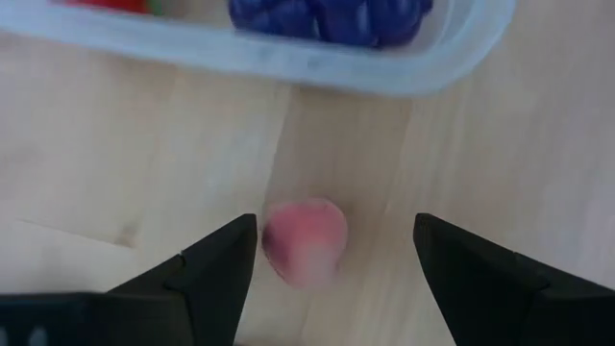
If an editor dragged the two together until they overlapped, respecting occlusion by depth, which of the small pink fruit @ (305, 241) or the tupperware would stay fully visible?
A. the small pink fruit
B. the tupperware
B.

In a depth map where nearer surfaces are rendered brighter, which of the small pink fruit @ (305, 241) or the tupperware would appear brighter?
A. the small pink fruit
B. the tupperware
B.

